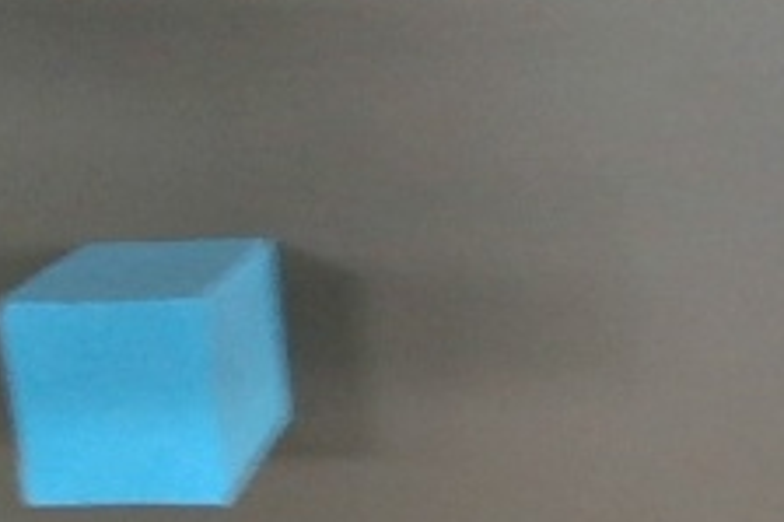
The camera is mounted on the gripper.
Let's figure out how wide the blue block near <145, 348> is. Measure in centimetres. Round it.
8
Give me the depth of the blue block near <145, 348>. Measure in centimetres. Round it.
36
